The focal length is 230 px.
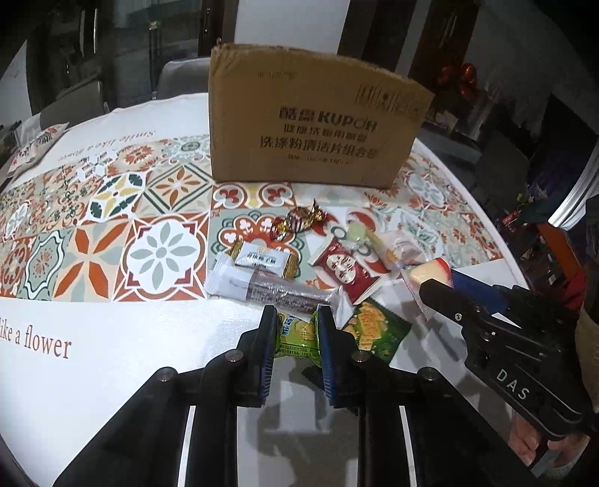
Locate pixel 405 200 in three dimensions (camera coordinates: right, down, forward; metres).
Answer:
(0.150, -0.074, 0.288)

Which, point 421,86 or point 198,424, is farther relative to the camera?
point 421,86

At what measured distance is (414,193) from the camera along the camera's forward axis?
0.31 meters

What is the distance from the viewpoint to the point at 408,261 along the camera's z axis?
199 mm

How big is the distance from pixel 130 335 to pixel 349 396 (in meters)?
0.17

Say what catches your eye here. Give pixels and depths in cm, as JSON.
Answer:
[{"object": "brown-gold twisted candy", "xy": [300, 221], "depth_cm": 20.7}, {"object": "long dark bar", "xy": [269, 289], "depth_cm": 16.4}, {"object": "green cracker packet", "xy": [374, 329], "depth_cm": 16.2}, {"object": "gold-ended white candy", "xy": [262, 258], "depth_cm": 18.5}, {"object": "brown cardboard box", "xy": [314, 123], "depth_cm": 20.1}, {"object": "small green snack packet", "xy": [295, 335], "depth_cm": 11.3}]

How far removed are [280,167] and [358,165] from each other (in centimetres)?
9.2

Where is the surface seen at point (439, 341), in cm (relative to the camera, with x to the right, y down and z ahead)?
(13.2, 8.1, 17.3)

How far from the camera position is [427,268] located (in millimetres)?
153

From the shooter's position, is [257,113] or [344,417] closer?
[344,417]

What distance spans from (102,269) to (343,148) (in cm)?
27.8

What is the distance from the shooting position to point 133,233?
190 mm

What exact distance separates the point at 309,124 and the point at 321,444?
0.27m

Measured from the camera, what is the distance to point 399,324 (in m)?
0.17

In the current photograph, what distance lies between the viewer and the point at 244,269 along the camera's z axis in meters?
0.17

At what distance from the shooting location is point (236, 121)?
0.19 metres

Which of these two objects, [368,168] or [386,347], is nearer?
[386,347]

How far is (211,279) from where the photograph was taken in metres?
0.17
